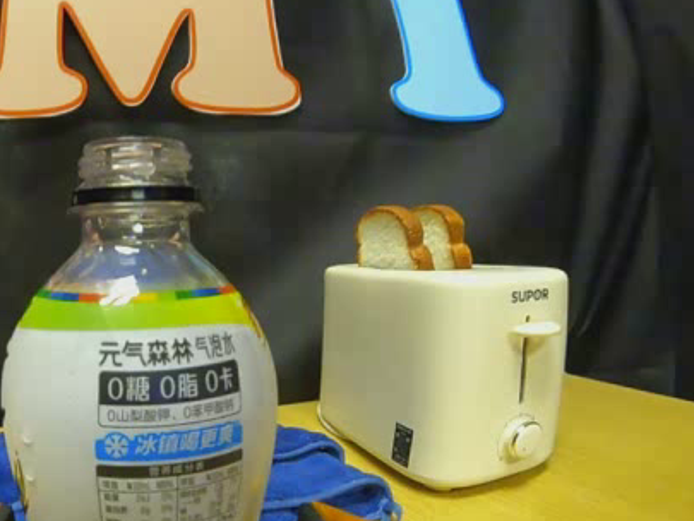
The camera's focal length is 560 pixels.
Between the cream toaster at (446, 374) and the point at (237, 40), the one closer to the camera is the cream toaster at (446, 374).
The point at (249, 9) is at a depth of 66.2 cm.
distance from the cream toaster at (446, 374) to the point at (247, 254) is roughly 37.6 cm
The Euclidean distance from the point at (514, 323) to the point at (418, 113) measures 48.9 cm.
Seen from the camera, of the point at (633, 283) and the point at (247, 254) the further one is the point at (633, 283).
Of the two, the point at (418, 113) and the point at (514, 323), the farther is the point at (418, 113).
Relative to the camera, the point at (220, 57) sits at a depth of 64.6 cm.
